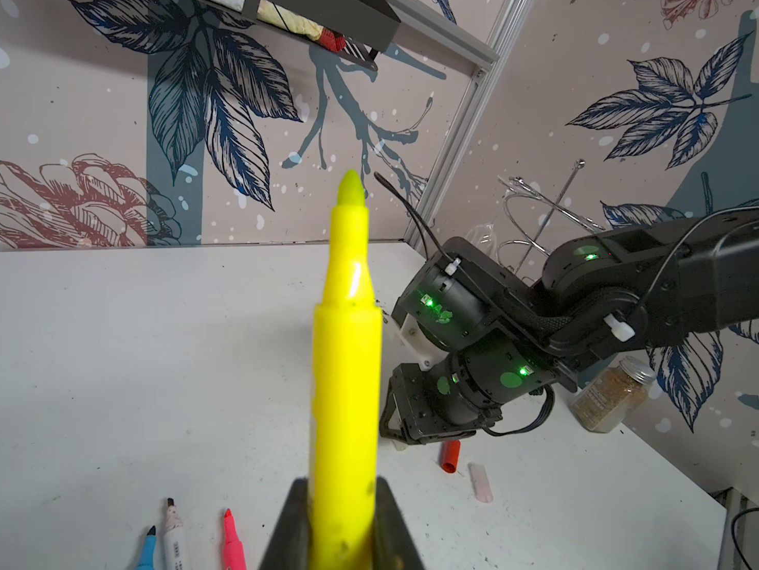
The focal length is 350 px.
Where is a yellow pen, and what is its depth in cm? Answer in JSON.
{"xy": [347, 313], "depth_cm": 6.5}
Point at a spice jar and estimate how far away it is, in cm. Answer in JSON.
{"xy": [615, 393], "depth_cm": 50.8}
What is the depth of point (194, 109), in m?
0.519
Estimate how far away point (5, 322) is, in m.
0.361
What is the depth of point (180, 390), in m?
0.367
